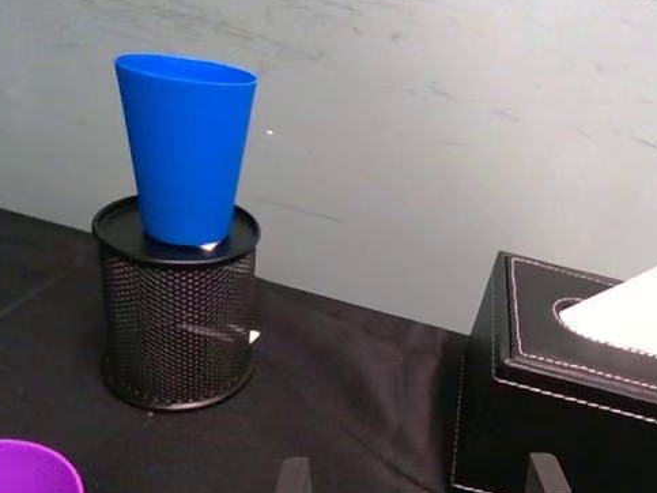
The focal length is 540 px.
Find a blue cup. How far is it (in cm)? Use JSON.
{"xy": [185, 105], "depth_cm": 22.9}
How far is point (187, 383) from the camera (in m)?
0.294
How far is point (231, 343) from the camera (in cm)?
30.3
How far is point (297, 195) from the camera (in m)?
0.689
